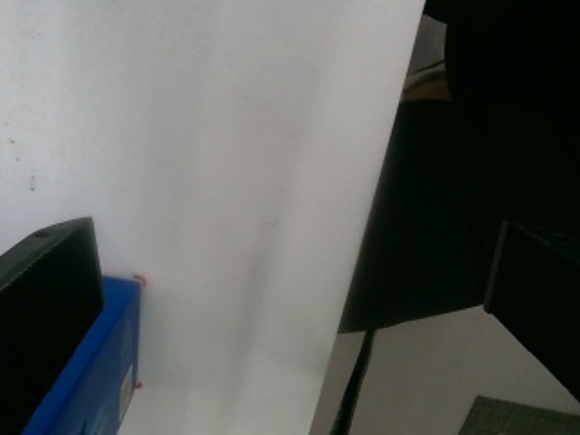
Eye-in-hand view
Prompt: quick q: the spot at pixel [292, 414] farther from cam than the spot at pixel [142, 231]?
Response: yes

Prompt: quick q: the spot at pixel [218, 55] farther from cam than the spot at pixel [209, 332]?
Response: no

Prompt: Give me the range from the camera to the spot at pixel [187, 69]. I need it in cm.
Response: 23

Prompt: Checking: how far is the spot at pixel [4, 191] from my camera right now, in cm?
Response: 24

